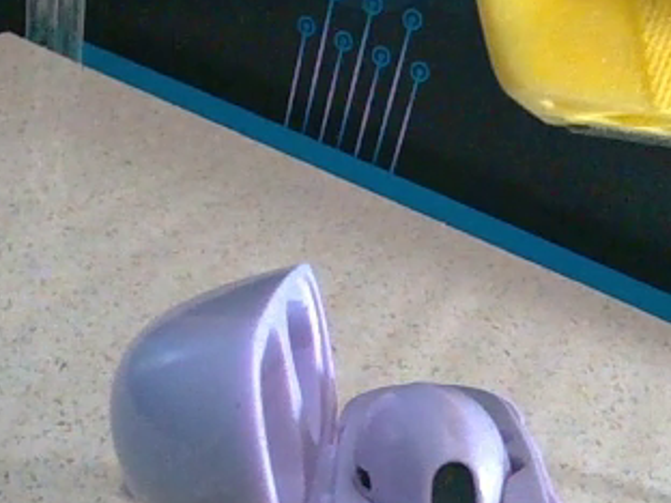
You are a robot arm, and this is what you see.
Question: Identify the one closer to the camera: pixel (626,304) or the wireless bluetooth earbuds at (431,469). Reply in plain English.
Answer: Between pixel (626,304) and the wireless bluetooth earbuds at (431,469), the one that comes first in depth is the wireless bluetooth earbuds at (431,469).

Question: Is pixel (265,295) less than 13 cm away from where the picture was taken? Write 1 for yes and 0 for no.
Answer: 1

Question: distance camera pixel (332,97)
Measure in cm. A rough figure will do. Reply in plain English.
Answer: The camera is separated from pixel (332,97) by 75 cm.

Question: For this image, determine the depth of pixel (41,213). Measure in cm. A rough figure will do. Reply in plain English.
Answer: The estimated depth of pixel (41,213) from the camera is 57 cm.

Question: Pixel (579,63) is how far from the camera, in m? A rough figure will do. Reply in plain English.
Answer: Pixel (579,63) lies at roughly 0.08 m from the camera.

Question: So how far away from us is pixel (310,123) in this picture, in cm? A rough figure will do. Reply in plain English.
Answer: Pixel (310,123) has a depth from the camera of 77 cm.

